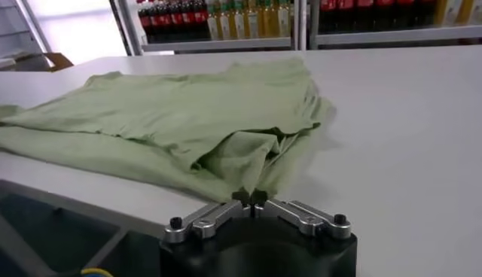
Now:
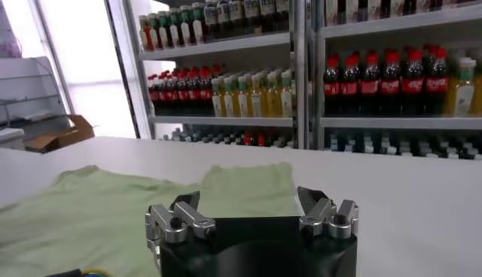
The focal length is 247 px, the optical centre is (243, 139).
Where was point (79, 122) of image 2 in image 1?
[59, 61]
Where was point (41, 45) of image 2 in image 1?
out of view
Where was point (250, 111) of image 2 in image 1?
[247, 32]
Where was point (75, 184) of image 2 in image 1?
[105, 84]
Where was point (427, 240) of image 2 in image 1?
[414, 88]
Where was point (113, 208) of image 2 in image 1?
[152, 94]
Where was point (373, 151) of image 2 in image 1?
hidden
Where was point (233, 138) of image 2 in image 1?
hidden
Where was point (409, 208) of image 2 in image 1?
[401, 75]
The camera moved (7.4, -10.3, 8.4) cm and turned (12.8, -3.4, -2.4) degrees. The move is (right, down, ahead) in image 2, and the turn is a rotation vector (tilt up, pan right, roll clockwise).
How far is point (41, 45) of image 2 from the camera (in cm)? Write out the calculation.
Same point in image 1: out of view, so can't triangulate
Estimated depth: about 257.3 cm
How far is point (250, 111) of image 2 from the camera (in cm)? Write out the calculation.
Same point in image 1: (247, 32)
Lens distortion: small
With the camera's turn undone = (247, 32) rotated by (-12.8, 3.4, 2.4) degrees = (264, 93)
Shift in y = 93 - 111 = -18 px
Pixels from centre = 93 - 139 = -46 px
Depth = (focal length * move down - pixels from centre * move ahead) / shift = (247 * (-10.3) - (-46) * 8.4) / (-18) = (-2544.1 - (-386.4)) / (-18) = -2157.7 / (-18) = 119.9 cm
